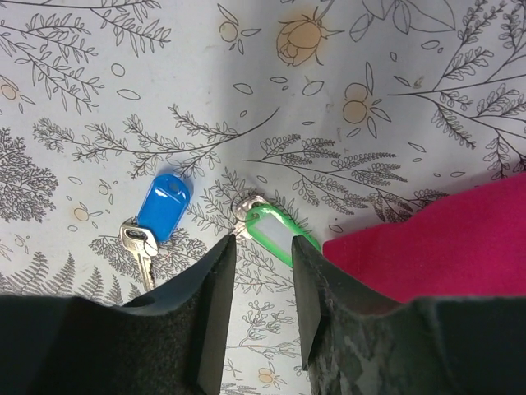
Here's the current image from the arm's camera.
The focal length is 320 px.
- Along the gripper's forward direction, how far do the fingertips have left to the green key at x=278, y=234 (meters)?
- 0.02 meters.
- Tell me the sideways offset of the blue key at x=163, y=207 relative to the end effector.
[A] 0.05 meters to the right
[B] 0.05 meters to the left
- B
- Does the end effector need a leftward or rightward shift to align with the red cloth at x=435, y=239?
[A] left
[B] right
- B
